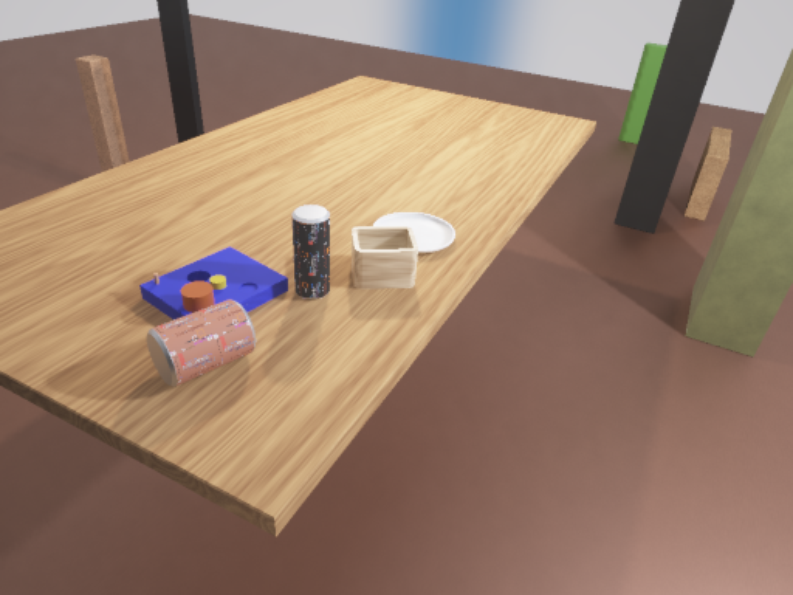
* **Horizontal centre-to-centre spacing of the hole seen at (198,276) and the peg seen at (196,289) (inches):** 2.8
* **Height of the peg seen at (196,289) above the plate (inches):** 1.0
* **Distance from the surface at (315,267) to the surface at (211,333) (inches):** 7.8
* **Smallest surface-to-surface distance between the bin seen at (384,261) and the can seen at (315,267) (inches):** 1.5
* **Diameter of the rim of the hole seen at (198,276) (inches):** 1.3
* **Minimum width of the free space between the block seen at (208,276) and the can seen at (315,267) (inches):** 0.4
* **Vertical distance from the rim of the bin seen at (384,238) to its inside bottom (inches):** 2.3
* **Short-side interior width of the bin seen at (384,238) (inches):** 2.7
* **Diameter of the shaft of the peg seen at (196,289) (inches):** 1.6
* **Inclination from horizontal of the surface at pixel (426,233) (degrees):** 1
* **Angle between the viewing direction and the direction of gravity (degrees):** 56
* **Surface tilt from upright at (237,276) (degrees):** 89
